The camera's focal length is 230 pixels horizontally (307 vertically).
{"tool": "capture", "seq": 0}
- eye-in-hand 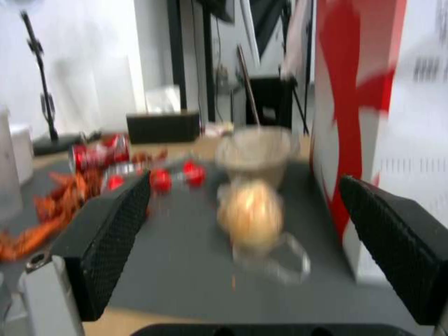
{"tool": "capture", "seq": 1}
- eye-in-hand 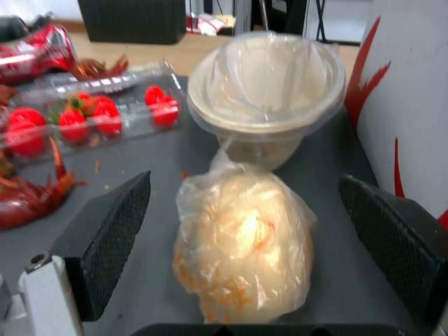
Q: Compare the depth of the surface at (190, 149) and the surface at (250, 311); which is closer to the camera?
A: The surface at (250, 311).
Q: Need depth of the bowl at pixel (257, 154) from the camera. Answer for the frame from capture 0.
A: 44.8 centimetres.
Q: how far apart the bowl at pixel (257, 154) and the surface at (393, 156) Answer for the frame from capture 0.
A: 26.5 centimetres.
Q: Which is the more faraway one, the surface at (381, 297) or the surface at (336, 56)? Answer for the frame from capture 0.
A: The surface at (336, 56).
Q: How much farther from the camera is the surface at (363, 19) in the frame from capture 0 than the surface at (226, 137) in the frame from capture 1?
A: 4.3 centimetres.
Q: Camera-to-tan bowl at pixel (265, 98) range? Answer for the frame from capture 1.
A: 25.7 centimetres.
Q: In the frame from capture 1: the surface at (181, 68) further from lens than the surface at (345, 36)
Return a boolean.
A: False
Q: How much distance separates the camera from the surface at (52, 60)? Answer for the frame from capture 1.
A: 39.2 centimetres.
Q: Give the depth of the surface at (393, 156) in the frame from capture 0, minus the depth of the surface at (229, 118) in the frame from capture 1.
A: 2.9 centimetres.
